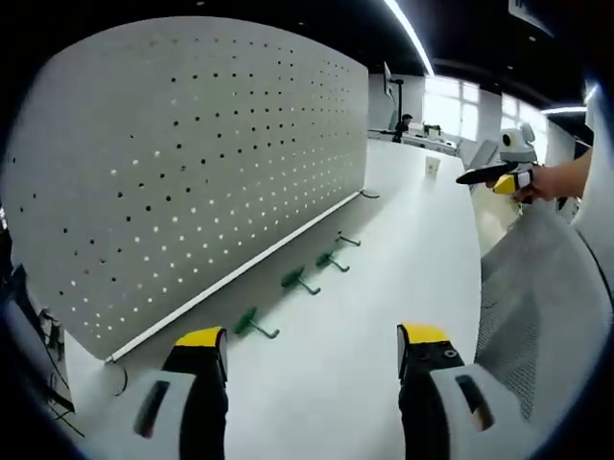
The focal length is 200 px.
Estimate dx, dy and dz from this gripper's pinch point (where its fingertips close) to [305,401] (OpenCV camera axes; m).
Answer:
(-0.002, 0.111, 0.024)

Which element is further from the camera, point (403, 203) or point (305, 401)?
point (403, 203)

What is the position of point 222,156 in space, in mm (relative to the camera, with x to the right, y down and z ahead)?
(-108, -96, 219)

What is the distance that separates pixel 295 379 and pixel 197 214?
216 millimetres

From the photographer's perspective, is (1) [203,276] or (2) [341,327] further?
(1) [203,276]

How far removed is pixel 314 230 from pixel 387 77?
2072 mm

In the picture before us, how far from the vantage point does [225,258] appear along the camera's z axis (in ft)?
0.897

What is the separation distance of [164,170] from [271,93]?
0.579 feet

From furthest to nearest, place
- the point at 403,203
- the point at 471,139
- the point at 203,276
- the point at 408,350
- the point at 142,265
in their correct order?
the point at 471,139 > the point at 403,203 > the point at 203,276 > the point at 142,265 > the point at 408,350

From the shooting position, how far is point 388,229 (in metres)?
0.404

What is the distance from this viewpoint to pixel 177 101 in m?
0.141

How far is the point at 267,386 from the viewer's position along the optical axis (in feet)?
0.526

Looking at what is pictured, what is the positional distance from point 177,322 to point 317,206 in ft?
1.092

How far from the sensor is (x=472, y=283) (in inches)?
10.14

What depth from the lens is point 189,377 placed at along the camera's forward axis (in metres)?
0.054

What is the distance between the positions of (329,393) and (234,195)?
0.259 m

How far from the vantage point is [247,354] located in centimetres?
19.2

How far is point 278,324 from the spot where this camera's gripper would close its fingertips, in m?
0.125

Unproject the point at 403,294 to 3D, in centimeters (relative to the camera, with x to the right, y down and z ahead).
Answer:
(13.2, 8.5, 25.9)

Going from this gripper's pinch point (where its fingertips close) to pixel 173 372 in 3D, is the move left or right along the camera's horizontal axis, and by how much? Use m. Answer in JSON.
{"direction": "left", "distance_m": 0.053}

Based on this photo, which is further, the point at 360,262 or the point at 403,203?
the point at 403,203

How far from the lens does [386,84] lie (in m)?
1.485

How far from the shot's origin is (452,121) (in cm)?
376.1

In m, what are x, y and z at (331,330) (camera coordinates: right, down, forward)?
(0.025, 0.113, 0.221)

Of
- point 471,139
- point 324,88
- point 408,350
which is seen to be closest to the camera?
point 408,350

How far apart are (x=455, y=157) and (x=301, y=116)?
1787 millimetres

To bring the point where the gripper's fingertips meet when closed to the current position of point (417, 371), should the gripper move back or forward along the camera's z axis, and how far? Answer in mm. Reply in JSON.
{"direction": "back", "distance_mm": 67}
